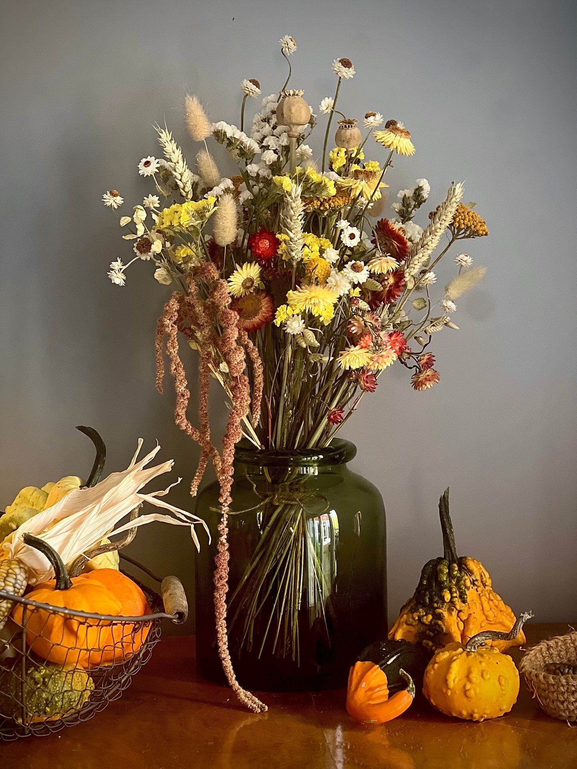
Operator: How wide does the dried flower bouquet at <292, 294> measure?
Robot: Width-wise, the dried flower bouquet at <292, 294> comes in at 0.345 m.
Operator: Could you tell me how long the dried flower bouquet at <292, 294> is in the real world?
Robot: The overall length of the dried flower bouquet at <292, 294> works out to 0.674 m.
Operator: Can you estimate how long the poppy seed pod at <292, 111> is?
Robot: The maximum extent of the poppy seed pod at <292, 111> is roughly 0.048 m.
